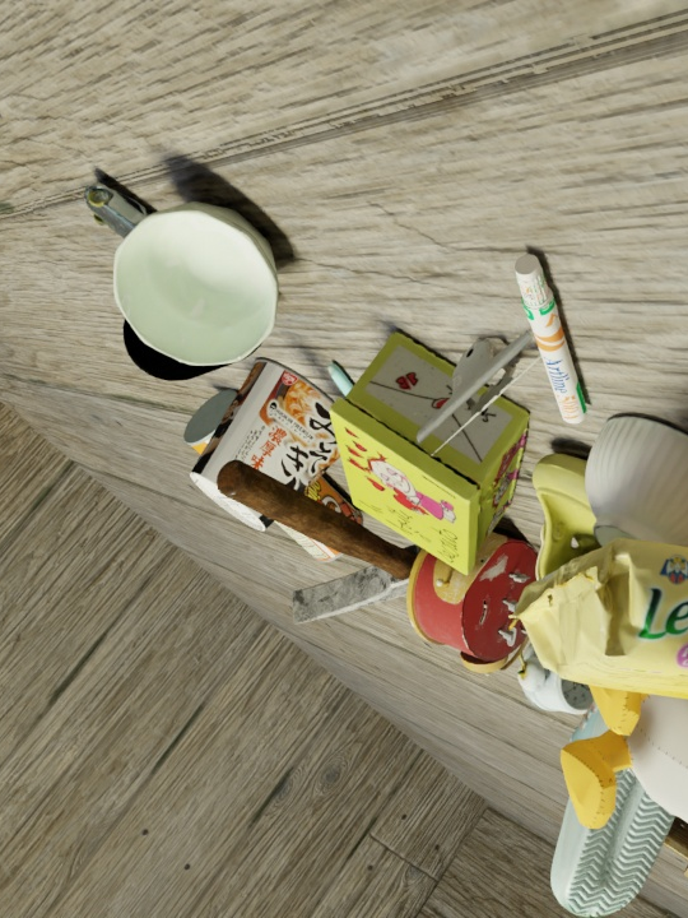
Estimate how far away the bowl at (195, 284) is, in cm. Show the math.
Edges: (113, 287), (278, 287)
Physical span parallel to the image plane: about 11.7 cm
Apparent span = 278 - 113 = 165 px
Focal length: about 1170 px
Distance = focal length * physical span / apparent span = 1170 * 11.7 / 165 = 83.0 cm
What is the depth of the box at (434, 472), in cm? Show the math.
Edges: (337, 398), (509, 505)
Physical span parallel to the image plane: about 15.4 cm
Apparent span = sqrt((509 - 337)^2 + (505 - 398)^2) = 203 px
Distance = focal length * physical span / apparent span = 1170 * 15.4 / 203 = 88.8 cm
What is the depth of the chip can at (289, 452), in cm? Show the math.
Edges: (191, 417), (359, 522)
Physical span parallel to the image plane: about 21.8 cm
Apparent span = sqrt((359 - 191)^2 + (522 - 417)^2) = 198 px
Distance = focal length * physical span / apparent span = 1170 * 21.8 / 198 = 128.8 cm
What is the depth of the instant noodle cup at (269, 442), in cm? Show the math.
Edges: (309, 381), (230, 515)
Physical span parallel to the image plane: about 14.4 cm
Apparent span = sqrt((309 - 230)^2 + (515 - 381)^2) = 156 px
Distance = focal length * physical span / apparent span = 1170 * 14.4 / 156 = 108.0 cm
